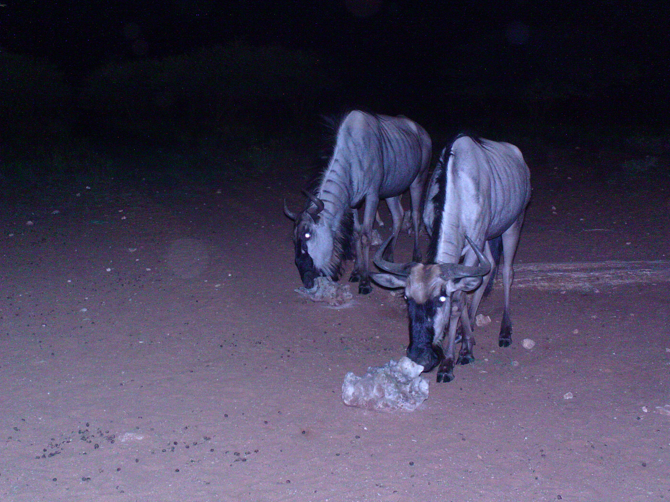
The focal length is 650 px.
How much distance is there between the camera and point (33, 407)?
4485 mm

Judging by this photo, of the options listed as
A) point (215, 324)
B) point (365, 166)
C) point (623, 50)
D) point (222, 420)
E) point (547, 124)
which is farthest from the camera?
point (623, 50)

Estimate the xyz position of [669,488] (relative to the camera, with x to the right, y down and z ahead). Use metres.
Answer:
(1.85, 1.31, 3.63)

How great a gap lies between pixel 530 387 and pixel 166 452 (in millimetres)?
2654

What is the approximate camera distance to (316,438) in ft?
13.7

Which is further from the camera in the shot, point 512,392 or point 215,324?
point 215,324

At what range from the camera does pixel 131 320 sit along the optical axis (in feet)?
20.0

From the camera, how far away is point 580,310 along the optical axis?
6303 mm

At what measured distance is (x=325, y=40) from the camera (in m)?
31.1

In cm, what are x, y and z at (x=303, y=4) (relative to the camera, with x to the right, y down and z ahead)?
(-155, -1194, 3170)

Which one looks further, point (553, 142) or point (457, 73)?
point (457, 73)

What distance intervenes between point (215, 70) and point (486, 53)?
458 inches

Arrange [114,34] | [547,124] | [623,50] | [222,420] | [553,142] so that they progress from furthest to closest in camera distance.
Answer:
1. [114,34]
2. [623,50]
3. [547,124]
4. [553,142]
5. [222,420]

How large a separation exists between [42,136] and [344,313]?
1422 cm

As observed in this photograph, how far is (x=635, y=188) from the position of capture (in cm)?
1107

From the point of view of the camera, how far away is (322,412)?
4521mm

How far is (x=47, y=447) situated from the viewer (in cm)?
400

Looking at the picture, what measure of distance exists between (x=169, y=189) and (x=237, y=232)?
10.5 ft

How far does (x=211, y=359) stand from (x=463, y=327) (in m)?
2.12

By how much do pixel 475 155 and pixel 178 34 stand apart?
28.7 m

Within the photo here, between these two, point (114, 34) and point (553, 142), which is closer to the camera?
point (553, 142)

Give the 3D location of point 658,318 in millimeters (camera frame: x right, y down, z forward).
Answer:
(2962, 619, 6007)

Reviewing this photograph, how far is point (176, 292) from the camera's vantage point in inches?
269
